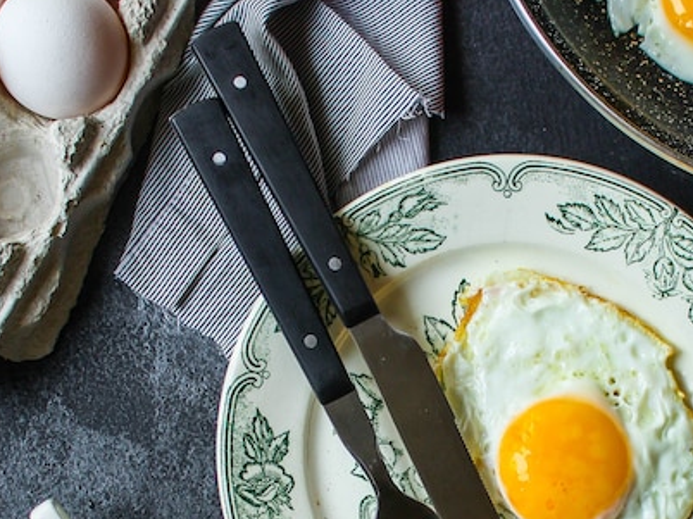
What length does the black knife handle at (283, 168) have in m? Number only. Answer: 0.10
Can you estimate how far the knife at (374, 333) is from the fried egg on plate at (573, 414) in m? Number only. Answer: 0.07
